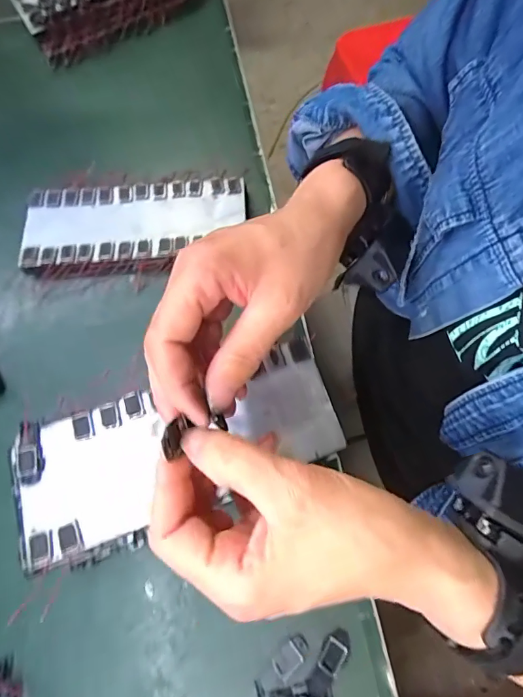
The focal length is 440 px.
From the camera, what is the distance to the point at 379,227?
27.6cm

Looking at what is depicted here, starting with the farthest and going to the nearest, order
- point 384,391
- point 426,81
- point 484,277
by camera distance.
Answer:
point 384,391 > point 426,81 > point 484,277

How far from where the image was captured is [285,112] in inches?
53.47

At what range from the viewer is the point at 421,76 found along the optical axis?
11.39 inches

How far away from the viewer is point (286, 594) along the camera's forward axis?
0.19 m

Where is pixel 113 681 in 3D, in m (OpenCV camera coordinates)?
(-0.093, 0.211, 0.306)

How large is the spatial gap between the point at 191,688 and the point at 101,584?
0.291 feet

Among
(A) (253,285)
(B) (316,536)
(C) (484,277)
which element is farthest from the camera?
(C) (484,277)

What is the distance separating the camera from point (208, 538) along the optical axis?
0.20 metres

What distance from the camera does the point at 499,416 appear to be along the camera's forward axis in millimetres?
247

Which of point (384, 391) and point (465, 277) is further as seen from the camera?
point (384, 391)

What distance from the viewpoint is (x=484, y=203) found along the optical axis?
22.1cm

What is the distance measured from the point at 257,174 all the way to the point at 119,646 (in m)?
0.40

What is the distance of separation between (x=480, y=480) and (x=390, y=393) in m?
0.23

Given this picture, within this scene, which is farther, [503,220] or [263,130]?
[263,130]

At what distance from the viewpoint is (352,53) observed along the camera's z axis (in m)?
0.93

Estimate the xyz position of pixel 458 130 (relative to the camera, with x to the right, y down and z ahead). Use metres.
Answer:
(0.121, -0.134, 0.250)

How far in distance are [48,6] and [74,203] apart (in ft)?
0.85

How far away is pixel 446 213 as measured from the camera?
231 mm

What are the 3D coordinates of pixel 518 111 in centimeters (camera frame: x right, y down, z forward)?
(12.5, -11.6, 19.5)

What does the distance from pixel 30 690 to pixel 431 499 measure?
0.33 meters

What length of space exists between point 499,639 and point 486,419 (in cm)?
11.2

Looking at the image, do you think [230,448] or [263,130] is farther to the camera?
[263,130]
